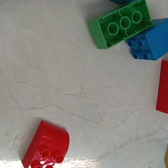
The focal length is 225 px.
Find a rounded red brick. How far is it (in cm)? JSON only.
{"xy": [45, 149], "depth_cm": 20.9}
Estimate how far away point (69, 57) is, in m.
0.235
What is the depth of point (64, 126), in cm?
23.9
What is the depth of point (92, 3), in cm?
23.8
